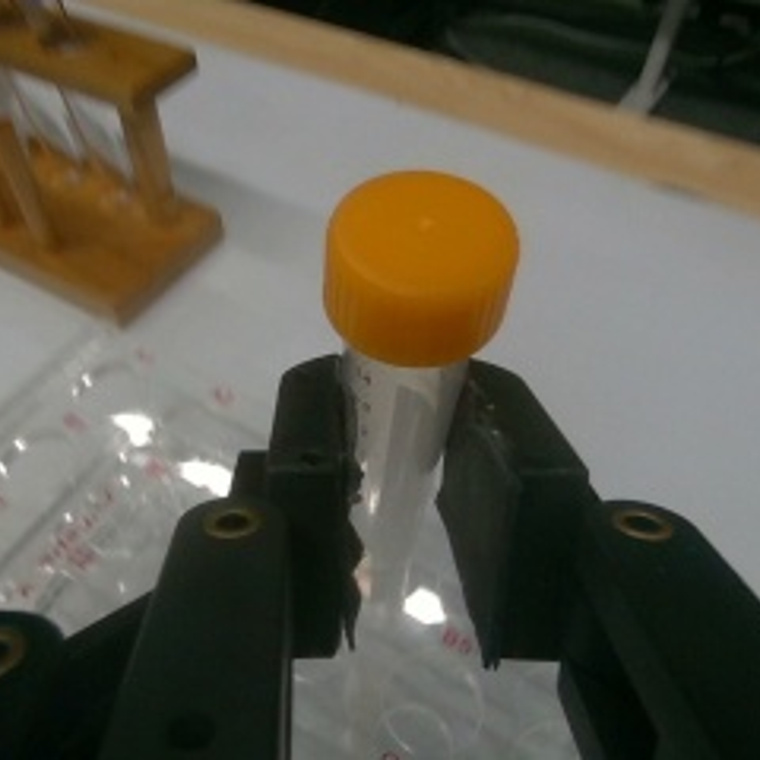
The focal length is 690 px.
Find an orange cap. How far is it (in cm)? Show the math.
Pixel: (419, 245)
Endpoints: (415, 366), (427, 173)
Size in pixels = √((427 - 415)² + (366 - 173)²) = 193 px
Physical size ≈ 1.8 cm
Distance = focal length × physical size / size in pixels = 690 × 1.8 / 193 = 6.4 cm
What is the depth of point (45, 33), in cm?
24.8
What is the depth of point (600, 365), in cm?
26.2
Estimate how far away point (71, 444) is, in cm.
15.5
